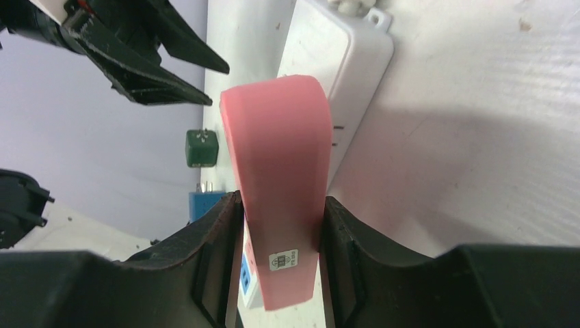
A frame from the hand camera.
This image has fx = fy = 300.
camera-to-spot at pixel 381,37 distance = 14.6 centimetres.
the spot at pixel 320,218 or the spot at pixel 303,285 in front = The spot at pixel 320,218.
the spot at pixel 320,218 → the spot at pixel 371,55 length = 8.5 centimetres.
which nearer the spot at pixel 100,169 vs the spot at pixel 383,186 = The spot at pixel 383,186.
which farther the spot at pixel 26,57 vs the spot at pixel 371,55 = The spot at pixel 26,57.
